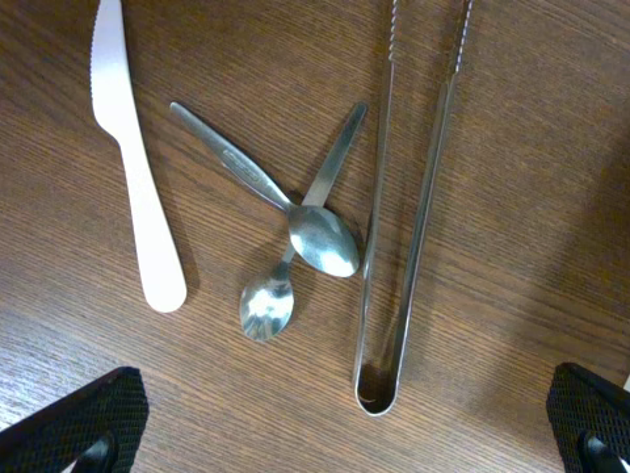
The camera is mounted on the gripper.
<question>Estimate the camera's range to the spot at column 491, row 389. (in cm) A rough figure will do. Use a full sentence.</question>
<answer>Looking through the camera, the spot at column 491, row 389 is about 22 cm away.</answer>
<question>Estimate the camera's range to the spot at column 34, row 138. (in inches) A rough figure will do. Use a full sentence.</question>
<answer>The range from the camera to the spot at column 34, row 138 is 9 in.</answer>
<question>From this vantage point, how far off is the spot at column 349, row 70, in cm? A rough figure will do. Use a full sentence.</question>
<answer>In camera coordinates, the spot at column 349, row 70 has a depth of 23 cm.</answer>
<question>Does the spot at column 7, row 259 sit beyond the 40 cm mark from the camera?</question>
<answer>No.</answer>
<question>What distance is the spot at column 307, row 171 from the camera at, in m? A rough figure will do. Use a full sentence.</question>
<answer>The distance between the lens and the spot at column 307, row 171 is 0.23 m.</answer>
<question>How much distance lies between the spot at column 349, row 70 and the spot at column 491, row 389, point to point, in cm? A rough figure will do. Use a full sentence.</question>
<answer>The estimated distance from the spot at column 491, row 389 to the spot at column 349, row 70 is 19 cm.</answer>
